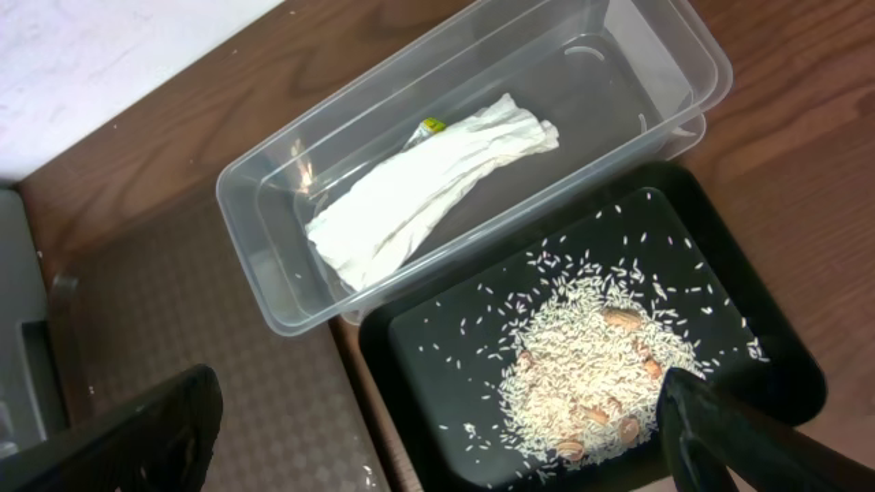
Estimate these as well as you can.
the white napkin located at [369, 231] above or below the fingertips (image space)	Above.
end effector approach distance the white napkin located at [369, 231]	0.250 meters.
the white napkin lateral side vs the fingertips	Left.
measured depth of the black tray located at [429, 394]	0.365 meters.
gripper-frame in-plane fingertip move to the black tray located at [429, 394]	Left by 0.004 meters, down by 0.193 meters.
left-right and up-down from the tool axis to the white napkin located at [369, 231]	Left by 0.052 meters, down by 0.065 meters.
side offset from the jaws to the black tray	Left by 0.004 meters.
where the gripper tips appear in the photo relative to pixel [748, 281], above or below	Below.
